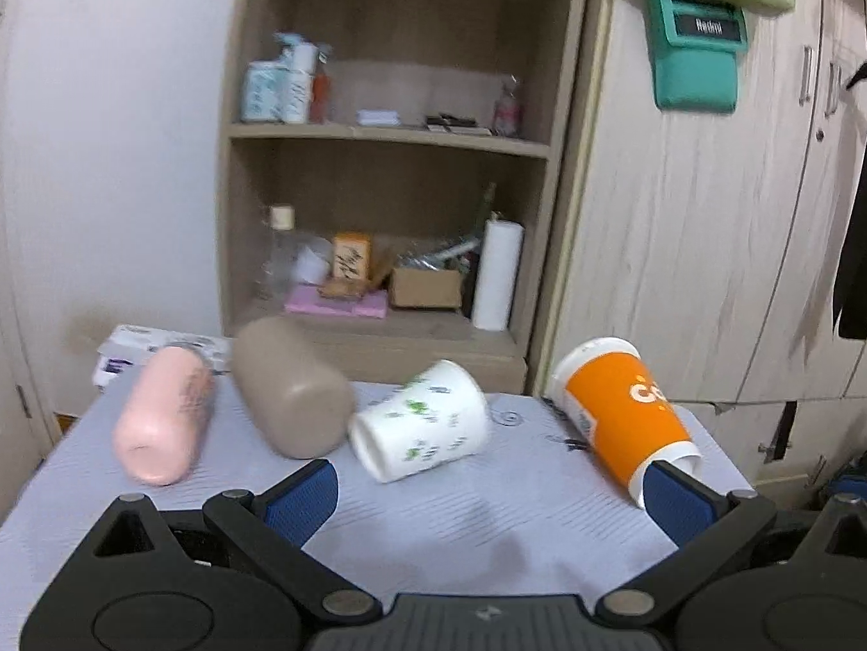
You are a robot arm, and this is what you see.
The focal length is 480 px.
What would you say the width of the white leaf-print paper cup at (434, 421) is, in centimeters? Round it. Roughly 6 centimeters
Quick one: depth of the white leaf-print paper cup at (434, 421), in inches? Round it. Roughly 12 inches
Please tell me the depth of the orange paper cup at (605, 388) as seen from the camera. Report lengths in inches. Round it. Roughly 14 inches
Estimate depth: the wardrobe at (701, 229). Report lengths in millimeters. Roughly 634 millimeters
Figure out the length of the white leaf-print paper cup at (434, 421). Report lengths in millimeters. Roughly 100 millimeters
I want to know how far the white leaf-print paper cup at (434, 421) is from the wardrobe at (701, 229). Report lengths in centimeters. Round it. Roughly 53 centimeters
